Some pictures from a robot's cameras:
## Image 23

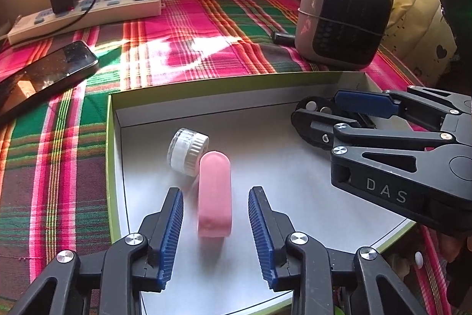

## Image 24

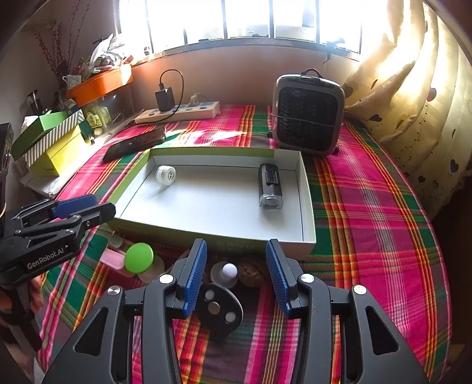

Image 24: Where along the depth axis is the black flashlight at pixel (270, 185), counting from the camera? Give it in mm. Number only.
212
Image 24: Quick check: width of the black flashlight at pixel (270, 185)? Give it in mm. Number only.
25
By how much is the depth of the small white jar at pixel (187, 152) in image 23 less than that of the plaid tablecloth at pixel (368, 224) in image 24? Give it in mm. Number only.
52
